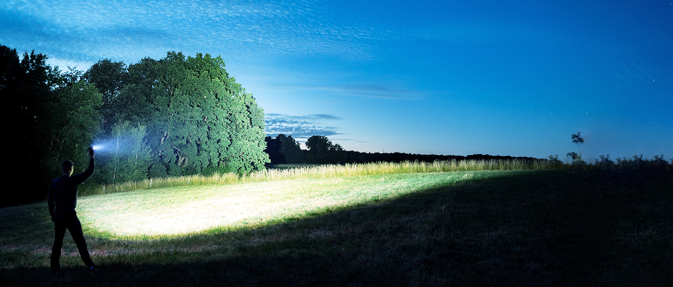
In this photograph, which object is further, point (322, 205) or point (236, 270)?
point (322, 205)

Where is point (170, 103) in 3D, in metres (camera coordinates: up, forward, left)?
(3.46, 33.31, 14.32)

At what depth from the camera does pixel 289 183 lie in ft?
81.8

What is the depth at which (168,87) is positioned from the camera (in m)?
34.2

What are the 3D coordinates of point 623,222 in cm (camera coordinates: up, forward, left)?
(-213, 1039, -774)

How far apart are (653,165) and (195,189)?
2717cm

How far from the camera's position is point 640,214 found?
37.0ft

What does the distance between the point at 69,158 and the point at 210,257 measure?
28.4 metres

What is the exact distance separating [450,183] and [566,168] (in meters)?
12.0

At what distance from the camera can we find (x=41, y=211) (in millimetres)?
19672

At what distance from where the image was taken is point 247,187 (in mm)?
24969

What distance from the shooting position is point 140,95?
3434 cm

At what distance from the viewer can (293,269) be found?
23.7ft

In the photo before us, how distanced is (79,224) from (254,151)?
2714 centimetres

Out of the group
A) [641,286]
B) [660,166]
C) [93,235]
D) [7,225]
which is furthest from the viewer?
[660,166]

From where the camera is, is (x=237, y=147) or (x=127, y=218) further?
(x=237, y=147)

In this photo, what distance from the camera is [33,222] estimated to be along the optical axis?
1652 centimetres

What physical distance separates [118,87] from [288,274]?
128 ft

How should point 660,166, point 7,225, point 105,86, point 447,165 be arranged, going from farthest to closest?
point 105,86, point 447,165, point 660,166, point 7,225

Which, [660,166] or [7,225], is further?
[660,166]

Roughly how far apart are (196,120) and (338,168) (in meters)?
13.1

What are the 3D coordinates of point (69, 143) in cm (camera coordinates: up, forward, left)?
(-4, 3011, 2085)

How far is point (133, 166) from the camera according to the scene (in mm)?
31203
